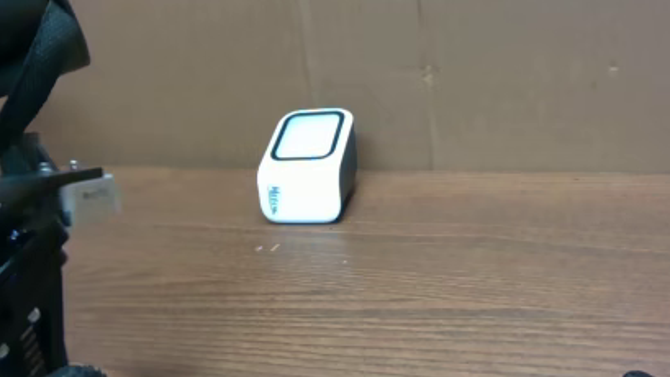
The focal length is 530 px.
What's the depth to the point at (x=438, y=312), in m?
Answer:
That's 0.403 m.
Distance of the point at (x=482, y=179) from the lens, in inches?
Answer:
It's about 23.9 in away.
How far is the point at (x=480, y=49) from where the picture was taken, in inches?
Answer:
Close to 22.6 in.
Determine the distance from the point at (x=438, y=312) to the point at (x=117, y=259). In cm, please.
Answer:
About 34.2 cm, straight-line.
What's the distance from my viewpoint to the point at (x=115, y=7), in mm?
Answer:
737 mm.
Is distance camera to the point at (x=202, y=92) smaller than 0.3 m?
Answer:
No
